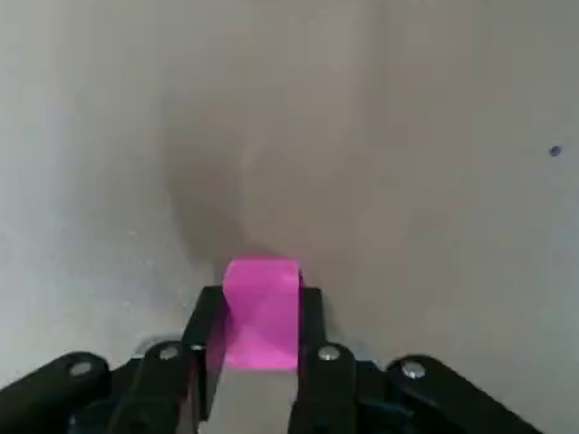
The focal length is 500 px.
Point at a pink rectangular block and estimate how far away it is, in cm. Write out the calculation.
Location: (260, 287)
Endpoints: (261, 259), (261, 369)
Apparent size = 369 - 259 = 110 px
Physical size ≈ 3.3 cm
Depth = focal length × physical size / apparent size = 500 × 3.3 / 110 = 15.0 cm
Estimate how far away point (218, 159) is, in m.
0.155
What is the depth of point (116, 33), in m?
0.150
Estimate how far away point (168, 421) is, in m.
0.083
